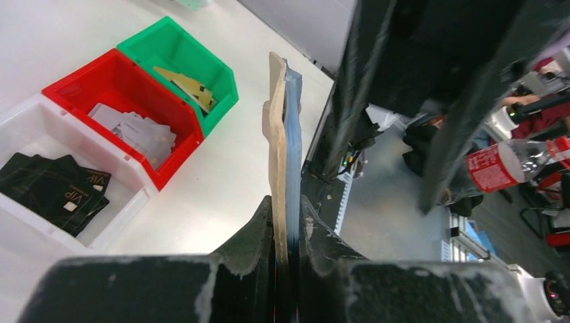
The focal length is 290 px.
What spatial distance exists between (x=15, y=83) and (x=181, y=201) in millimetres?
278

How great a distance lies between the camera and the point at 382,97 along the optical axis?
202 mm

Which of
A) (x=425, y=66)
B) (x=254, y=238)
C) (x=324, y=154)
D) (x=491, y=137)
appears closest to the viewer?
(x=254, y=238)

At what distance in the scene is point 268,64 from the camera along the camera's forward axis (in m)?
0.701

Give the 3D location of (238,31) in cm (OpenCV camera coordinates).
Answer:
(-12.1, -31.1, 69.0)

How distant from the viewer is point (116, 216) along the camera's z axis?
0.368 metres

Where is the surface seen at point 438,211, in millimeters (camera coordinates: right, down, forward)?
(435, 143, 844)

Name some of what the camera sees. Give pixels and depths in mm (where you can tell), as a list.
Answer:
- worktop (222, 169): 524 mm
- card holder (277, 121)

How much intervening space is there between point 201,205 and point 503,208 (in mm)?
3622

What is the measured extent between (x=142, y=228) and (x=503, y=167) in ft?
2.446

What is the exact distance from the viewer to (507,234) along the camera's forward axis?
289.5 centimetres

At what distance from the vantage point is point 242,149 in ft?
1.853

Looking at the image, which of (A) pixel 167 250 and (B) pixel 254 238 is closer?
(B) pixel 254 238

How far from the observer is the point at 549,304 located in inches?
31.30

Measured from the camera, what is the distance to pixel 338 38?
0.815 meters

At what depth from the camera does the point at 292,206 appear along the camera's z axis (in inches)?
3.45

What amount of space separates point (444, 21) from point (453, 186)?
74.3 cm

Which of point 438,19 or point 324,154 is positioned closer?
point 438,19
